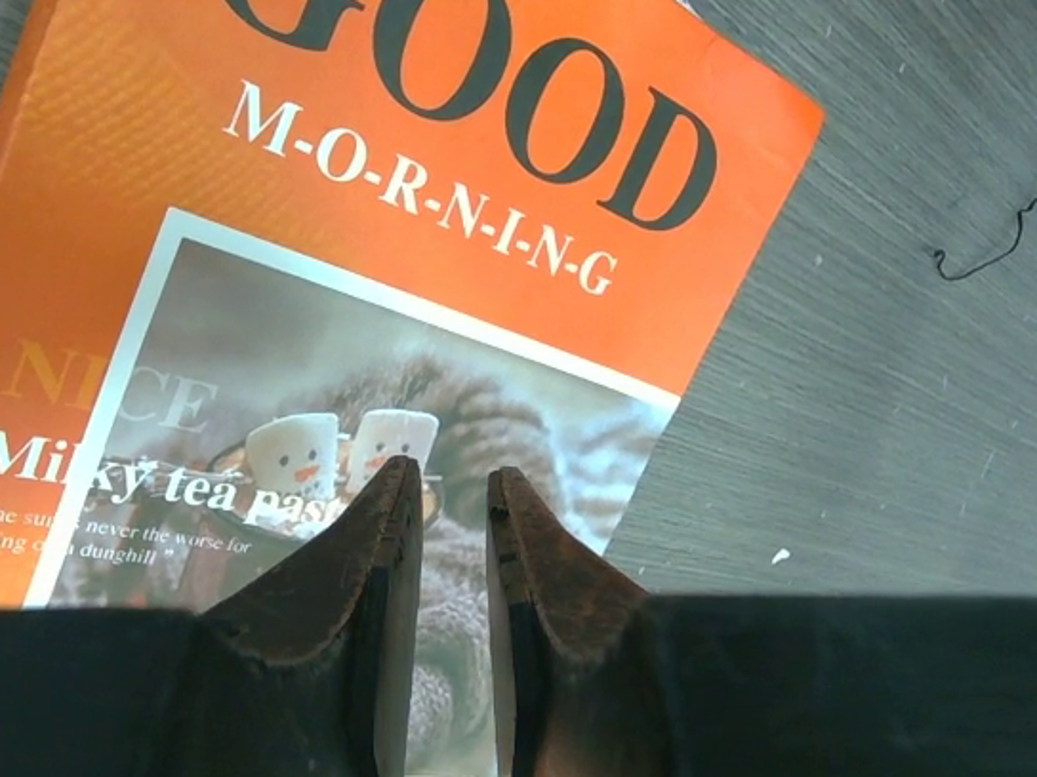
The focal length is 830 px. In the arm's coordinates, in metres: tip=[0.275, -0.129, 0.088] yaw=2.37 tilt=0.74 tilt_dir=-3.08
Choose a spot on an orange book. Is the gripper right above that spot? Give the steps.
Orange book: at (387, 172)
Going straight down, the gripper lands at: (348, 397)
Gap right in the image ≈ 0.010 m
Gap up in the image ≈ 0.049 m
Image right, in the arm's axes = (cos(yaw), sin(yaw)) = (cos(2.37), sin(2.37)) = (-0.717, 0.697)
Image up, in the arm's axes = (-sin(yaw), cos(yaw)) = (-0.697, -0.717)
Move = gap right × image right + gap up × image up = 0.010 × (-0.717, 0.697) + 0.049 × (-0.697, -0.717) = (-0.041, -0.028) m
Goal = tip + move = (0.275, -0.129) + (-0.041, -0.028) = (0.234, -0.157) m
Distance to move = √((-0.041)² + (-0.028)²) = 0.050 m
Lined up (within 0.02 m)? 0.050 ≥ 0.02, so no
